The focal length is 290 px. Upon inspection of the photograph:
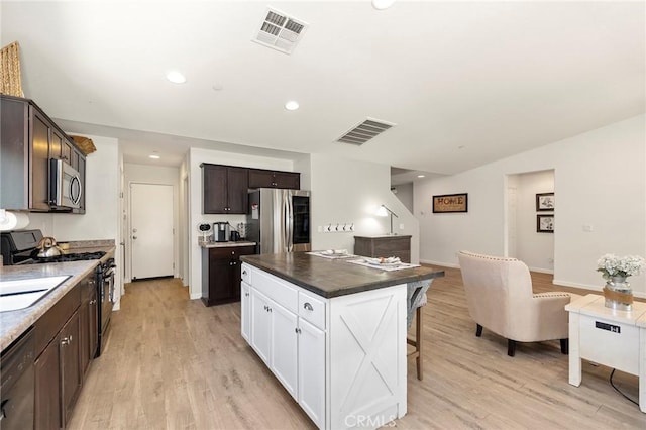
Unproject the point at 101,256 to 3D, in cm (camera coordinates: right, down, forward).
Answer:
(-211, 40, 277)

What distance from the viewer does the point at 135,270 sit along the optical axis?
580 centimetres

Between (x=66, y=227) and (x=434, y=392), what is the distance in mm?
4611

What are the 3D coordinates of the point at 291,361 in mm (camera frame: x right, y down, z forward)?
(-211, 973, 1930)

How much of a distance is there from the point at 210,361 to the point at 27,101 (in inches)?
94.9

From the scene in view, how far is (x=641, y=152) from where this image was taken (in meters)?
4.61

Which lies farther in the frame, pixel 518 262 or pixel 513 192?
pixel 513 192

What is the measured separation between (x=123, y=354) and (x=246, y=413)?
159cm

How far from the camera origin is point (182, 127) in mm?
3619

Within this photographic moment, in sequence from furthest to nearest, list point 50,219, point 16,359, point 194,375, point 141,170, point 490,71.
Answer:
point 141,170 > point 50,219 > point 490,71 > point 194,375 > point 16,359

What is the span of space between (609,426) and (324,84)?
3358 millimetres

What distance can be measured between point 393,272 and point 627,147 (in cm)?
544

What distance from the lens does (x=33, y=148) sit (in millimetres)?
2068

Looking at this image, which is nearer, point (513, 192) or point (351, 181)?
point (351, 181)

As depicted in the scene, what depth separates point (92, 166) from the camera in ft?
13.0

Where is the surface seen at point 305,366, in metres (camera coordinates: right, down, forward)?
(-0.11, 0.92, 1.76)

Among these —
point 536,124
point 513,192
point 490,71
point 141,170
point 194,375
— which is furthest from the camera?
point 513,192

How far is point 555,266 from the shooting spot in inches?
219

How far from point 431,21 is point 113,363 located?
12.7 ft

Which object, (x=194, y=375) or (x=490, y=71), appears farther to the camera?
(x=490, y=71)

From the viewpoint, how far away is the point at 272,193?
455 centimetres

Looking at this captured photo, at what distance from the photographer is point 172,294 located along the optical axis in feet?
16.0

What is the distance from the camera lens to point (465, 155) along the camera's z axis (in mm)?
5910
